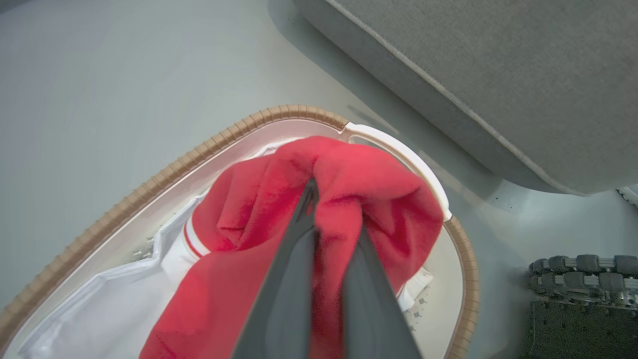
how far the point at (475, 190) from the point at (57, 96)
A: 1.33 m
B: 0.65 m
B

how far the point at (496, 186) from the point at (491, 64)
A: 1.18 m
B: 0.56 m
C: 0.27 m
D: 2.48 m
C

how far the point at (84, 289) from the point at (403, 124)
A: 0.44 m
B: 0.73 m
A

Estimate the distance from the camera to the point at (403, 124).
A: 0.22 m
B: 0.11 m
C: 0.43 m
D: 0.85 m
C

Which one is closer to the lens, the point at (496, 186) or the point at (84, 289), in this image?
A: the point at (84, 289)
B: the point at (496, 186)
A

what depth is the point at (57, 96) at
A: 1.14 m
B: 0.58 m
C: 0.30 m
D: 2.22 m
C

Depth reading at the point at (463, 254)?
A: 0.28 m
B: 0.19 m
B

